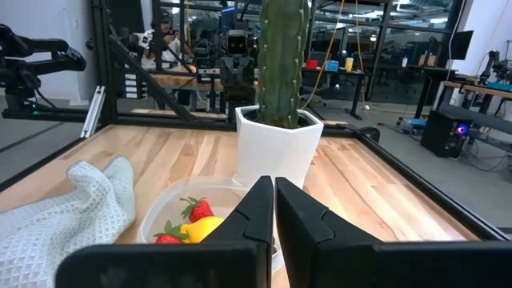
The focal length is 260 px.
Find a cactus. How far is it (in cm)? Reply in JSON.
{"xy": [285, 13], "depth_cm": 34.6}
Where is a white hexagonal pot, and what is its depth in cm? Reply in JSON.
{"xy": [276, 149], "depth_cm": 38.7}
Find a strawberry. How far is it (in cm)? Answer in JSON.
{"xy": [198, 210], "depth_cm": 33.6}
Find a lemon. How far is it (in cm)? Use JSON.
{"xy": [198, 229], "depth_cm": 28.6}
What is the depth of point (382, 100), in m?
4.918
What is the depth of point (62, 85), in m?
3.575
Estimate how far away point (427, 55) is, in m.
3.754
